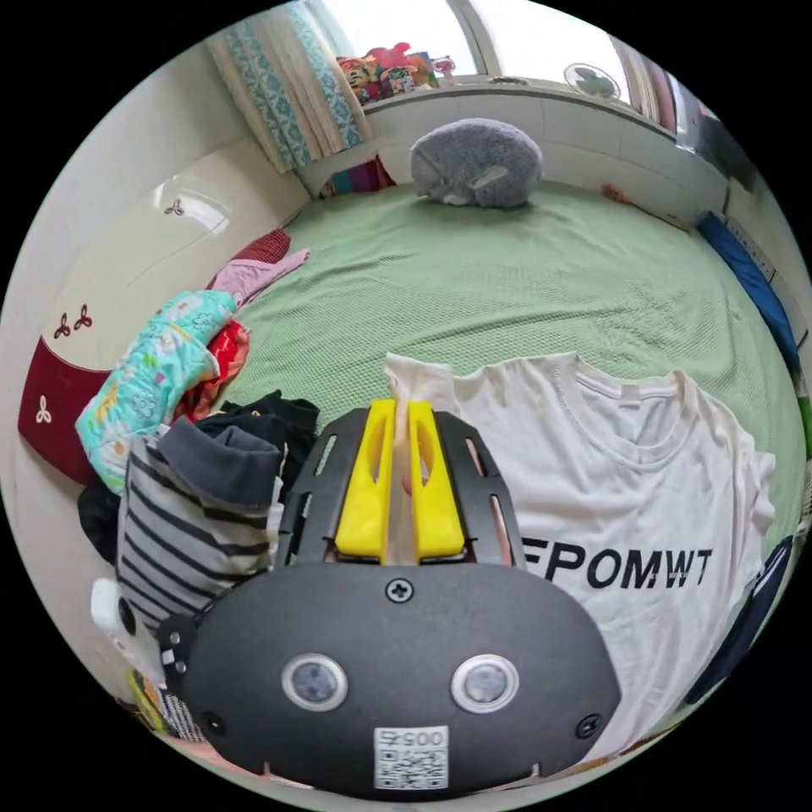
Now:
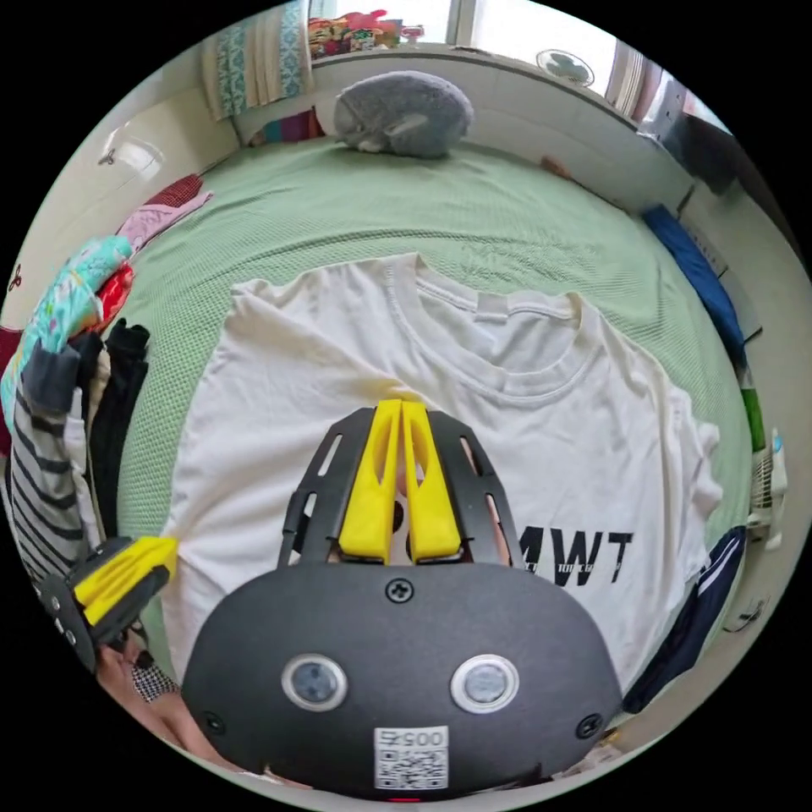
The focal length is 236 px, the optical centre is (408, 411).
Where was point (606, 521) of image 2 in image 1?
[696, 542]
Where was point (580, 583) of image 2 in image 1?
[680, 585]
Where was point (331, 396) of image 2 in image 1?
[539, 477]
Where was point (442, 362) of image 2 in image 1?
[606, 446]
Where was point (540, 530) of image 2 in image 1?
[660, 552]
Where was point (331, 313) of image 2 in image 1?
[519, 408]
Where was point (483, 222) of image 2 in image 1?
[594, 292]
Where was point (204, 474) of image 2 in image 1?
hidden
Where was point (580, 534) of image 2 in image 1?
[682, 553]
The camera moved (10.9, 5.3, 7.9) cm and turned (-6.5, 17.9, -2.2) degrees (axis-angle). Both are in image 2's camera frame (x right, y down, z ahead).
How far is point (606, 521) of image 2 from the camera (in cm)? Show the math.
Match in image 1: (696, 542)
Lens distortion: too large to triangulate
Depth ≈ 13.0 cm
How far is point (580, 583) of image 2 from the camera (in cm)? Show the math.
Match in image 1: (680, 585)
Lens distortion: too large to triangulate
Depth ≈ 11.5 cm
